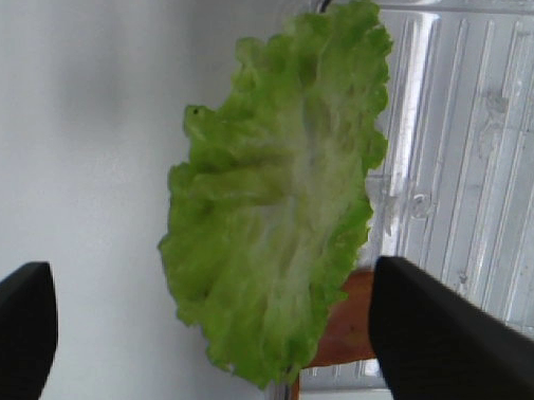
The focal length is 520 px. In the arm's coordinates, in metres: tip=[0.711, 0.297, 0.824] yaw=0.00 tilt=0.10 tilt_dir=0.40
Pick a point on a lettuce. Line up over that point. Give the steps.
Lettuce: pixel (283, 194)
Spot straight below the gripper: (205, 265)
Gap right in the picture ≈ 0.024 m
Gap up in the picture ≈ 0.013 m
Picture right, in the arm's axes = (cos(yaw), sin(yaw)) = (cos(0.00), sin(0.00)) = (1.000, 0.000)
Picture up, in the arm's axes = (-sin(yaw), cos(yaw)) = (0.000, 1.000)
Move = gap right * picture right + gap up * picture up = 0.024 * (1.000, 0.000) + 0.013 * (0.000, 1.000) = (0.024, 0.013) m
New position = tip + move = (0.711, 0.297) + (0.024, 0.013) = (0.735, 0.310) m
Distance to move = sqrt(0.024^2 + 0.013^2) = 0.027 m
Already lined up (within 0.02 m)? 0.027 >= 0.02, so no
